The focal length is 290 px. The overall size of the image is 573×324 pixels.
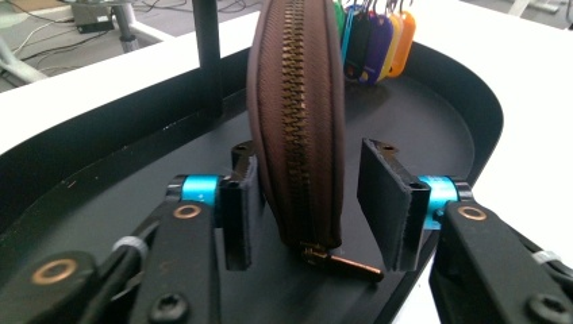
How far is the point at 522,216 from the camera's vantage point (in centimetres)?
15.3

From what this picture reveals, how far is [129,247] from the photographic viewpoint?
0.203ft

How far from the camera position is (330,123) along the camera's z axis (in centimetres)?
8.5

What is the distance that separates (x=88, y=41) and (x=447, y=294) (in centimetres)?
191.7

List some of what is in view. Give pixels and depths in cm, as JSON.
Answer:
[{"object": "brown zip pouch", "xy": [297, 122], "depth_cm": 8.2}]

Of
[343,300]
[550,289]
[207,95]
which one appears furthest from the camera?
[207,95]

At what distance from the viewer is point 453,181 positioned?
8.0cm

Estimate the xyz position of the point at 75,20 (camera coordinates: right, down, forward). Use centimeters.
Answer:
(-111.8, -74.6, 154.3)

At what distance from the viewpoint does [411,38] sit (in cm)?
19.5

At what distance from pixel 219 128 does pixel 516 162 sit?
0.187 metres

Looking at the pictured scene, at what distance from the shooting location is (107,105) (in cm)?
14.2

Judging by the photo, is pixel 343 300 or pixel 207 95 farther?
pixel 207 95

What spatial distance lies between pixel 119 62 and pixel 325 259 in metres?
0.245

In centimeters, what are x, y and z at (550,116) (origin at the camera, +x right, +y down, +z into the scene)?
(20.1, -3.4, 22.0)

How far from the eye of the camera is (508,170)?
6.95 inches

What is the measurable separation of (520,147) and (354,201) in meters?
0.131

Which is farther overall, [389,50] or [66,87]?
[66,87]

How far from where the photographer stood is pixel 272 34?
0.250 ft
